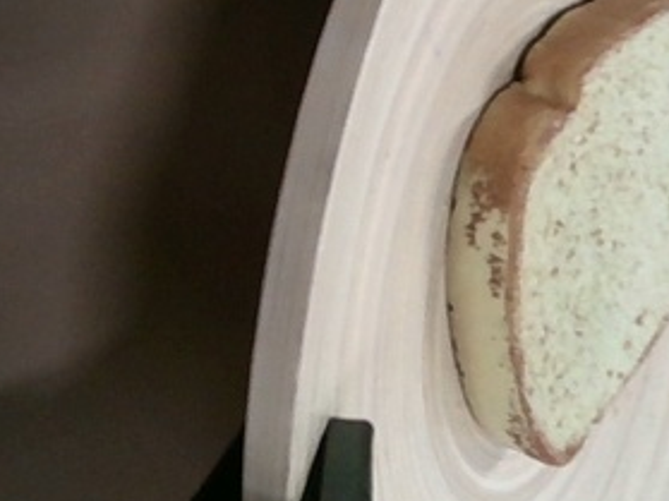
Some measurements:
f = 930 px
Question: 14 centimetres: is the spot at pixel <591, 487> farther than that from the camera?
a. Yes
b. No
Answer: a. Yes

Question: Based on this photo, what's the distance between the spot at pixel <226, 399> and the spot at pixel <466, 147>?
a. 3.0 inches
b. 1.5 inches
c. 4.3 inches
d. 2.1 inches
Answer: a. 3.0 inches

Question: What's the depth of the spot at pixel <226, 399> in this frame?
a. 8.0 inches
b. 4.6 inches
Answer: a. 8.0 inches

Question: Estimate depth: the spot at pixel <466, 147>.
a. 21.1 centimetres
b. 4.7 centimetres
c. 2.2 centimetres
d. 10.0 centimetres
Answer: a. 21.1 centimetres

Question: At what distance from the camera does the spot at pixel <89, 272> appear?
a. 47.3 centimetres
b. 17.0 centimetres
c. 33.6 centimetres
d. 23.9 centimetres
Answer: b. 17.0 centimetres

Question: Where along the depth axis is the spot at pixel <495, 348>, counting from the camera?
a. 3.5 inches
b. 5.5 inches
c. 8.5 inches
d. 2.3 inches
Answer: c. 8.5 inches

